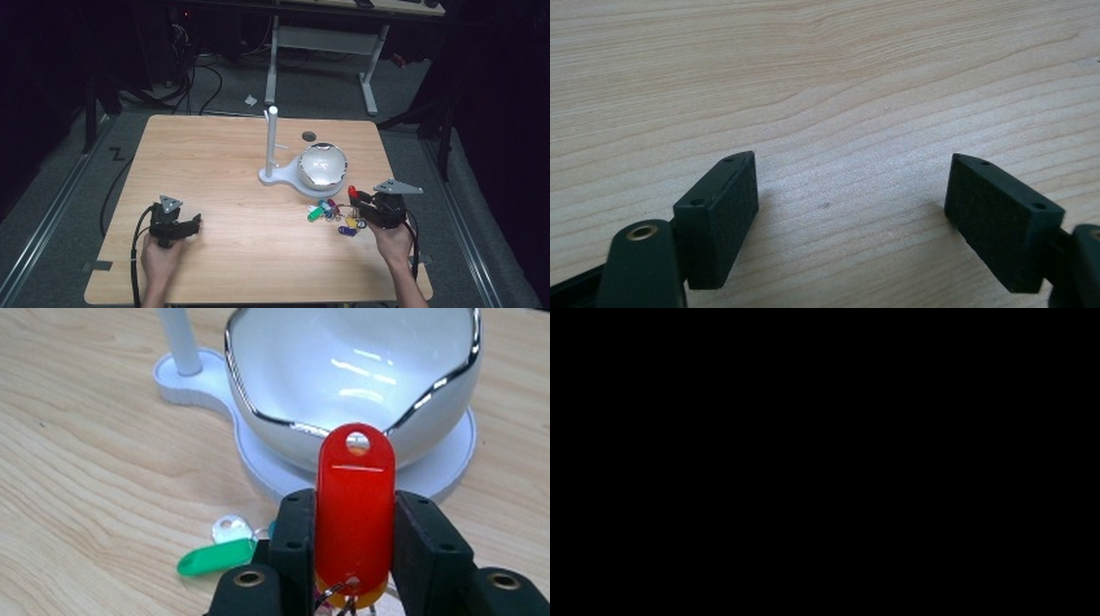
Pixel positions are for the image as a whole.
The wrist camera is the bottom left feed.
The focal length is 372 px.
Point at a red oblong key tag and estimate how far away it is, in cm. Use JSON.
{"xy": [356, 509], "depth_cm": 10.5}
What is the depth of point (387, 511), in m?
0.106
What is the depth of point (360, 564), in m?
0.107
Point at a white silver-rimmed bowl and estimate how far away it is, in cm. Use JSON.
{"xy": [356, 363], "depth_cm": 25.2}
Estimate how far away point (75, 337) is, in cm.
35.8
